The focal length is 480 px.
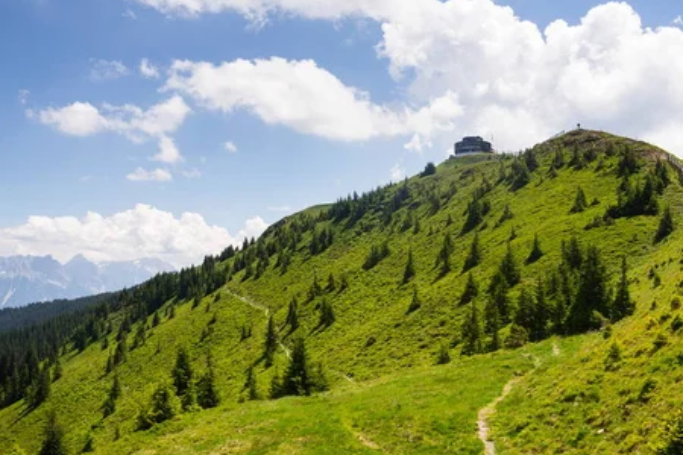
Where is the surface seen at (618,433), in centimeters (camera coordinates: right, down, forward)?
(1199, 891, 1996)

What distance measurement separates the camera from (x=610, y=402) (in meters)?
23.1

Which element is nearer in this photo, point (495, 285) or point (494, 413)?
point (494, 413)

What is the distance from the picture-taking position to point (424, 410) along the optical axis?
32914 millimetres

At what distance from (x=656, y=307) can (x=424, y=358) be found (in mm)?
33952

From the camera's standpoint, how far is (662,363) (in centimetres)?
2340

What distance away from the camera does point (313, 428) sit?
32.3 meters

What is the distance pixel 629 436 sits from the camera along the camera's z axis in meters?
19.0

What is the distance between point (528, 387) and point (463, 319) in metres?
44.2

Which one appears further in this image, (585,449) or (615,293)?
(615,293)

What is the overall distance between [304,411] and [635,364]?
77.2 feet

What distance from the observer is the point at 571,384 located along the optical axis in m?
28.1

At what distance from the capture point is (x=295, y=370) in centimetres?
5212

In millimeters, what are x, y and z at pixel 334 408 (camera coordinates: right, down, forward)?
(-499, 14344, 37234)

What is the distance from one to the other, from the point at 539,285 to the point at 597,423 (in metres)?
42.4

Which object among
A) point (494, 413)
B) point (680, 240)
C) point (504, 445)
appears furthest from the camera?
point (680, 240)

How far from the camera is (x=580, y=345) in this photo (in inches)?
1636

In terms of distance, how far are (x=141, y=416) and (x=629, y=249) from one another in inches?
2950

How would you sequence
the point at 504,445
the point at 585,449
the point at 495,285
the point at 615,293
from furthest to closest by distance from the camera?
the point at 495,285 > the point at 615,293 > the point at 504,445 > the point at 585,449

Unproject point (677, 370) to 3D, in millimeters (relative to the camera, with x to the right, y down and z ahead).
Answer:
(15921, 6807, 21810)

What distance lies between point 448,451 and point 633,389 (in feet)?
33.1

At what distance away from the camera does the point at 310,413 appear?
120 feet

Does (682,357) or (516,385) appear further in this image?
(516,385)
